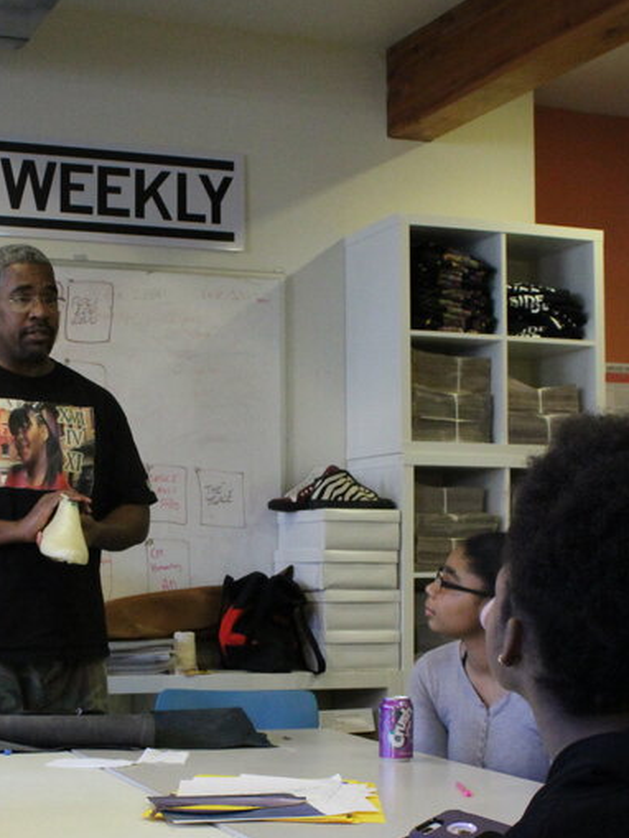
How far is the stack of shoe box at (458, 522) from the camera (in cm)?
442.6
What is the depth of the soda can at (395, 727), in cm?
238.9
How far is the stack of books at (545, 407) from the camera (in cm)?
453.5
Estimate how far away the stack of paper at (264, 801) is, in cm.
186.0
